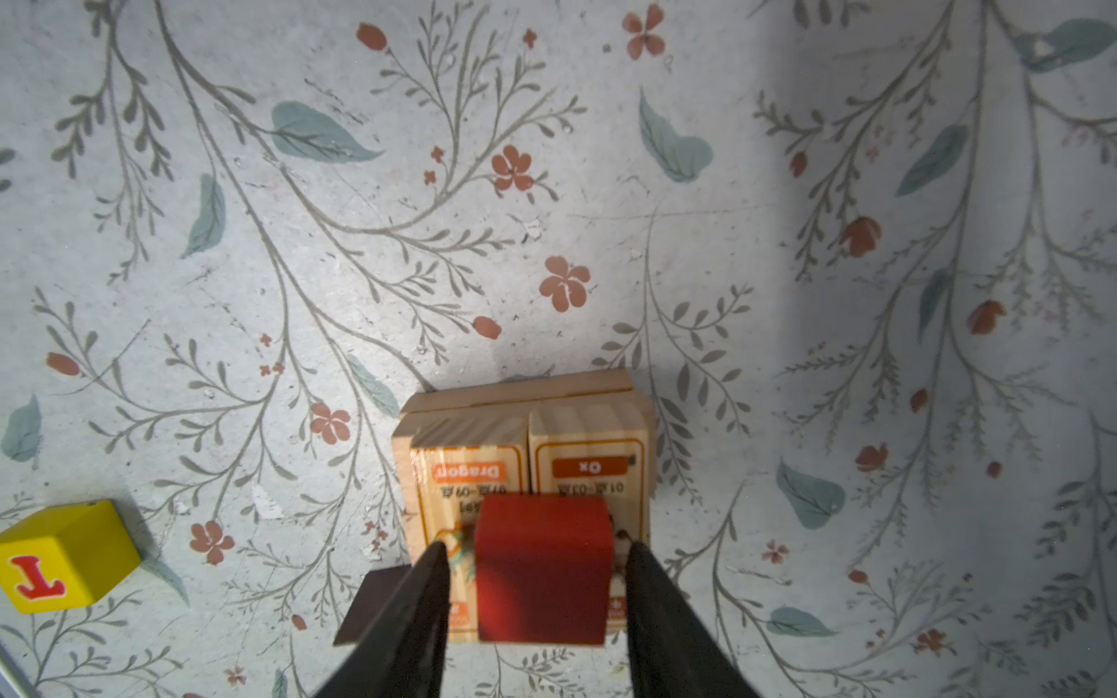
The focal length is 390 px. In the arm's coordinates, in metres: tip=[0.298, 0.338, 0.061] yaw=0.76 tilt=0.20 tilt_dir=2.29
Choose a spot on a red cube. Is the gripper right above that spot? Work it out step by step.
Red cube: pixel (541, 536)
Going straight down, the gripper lands at: (534, 564)
Offset right in the image: about 0.001 m
Offset up in the image: about 0.013 m
Image right, in the arm's axes = (cos(yaw), sin(yaw)) = (cos(0.76), sin(0.76)) = (0.725, 0.689)
Image up, in the arm's axes = (-sin(yaw), cos(yaw)) = (-0.689, 0.725)
Move = offset right * image right + offset up * image up = 0.001 * (0.725, 0.689) + 0.013 * (-0.689, 0.725) = (-0.008, 0.010) m
Target = tip + move = (0.298, 0.338) + (-0.008, 0.010) = (0.290, 0.348) m
Distance to move = sqrt((-0.008)^2 + 0.010^2) = 0.013 m
Lined up (within 0.02 m)? 0.013 < 0.02, so yes
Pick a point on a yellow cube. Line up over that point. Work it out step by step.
Yellow cube: pixel (83, 554)
Going straight down, the gripper lands at: (534, 564)
Offset right in the image: about -0.162 m
Offset up in the image: about -0.032 m (measured parallel to the ground, though from here the point appears above the landing spot)
Image right, in the arm's axes = (cos(yaw), sin(yaw)) = (cos(0.76), sin(0.76)) = (0.725, 0.689)
Image up, in the arm's axes = (-sin(yaw), cos(yaw)) = (-0.689, 0.725)
Move = offset right * image right + offset up * image up = -0.162 * (0.725, 0.689) + (-0.032) * (-0.689, 0.725) = (-0.095, -0.135) m
Target = tip + move = (0.298, 0.338) + (-0.095, -0.135) = (0.203, 0.203) m
Distance to move = sqrt((-0.095)^2 + (-0.135)^2) = 0.165 m
Lined up to begin with (within 0.02 m)? 0.165 >= 0.02, so no
